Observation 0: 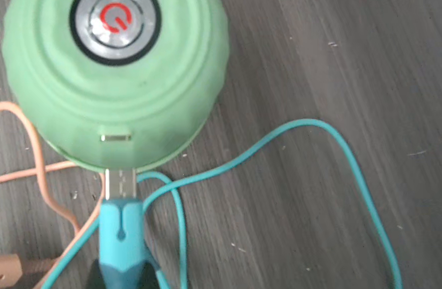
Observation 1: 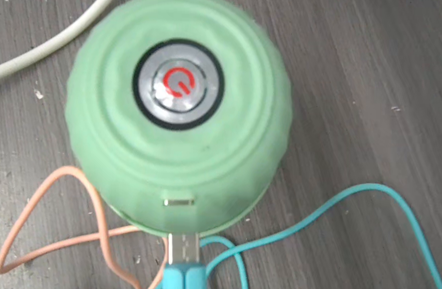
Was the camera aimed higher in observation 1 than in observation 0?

Yes

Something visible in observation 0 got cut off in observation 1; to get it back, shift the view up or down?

Down

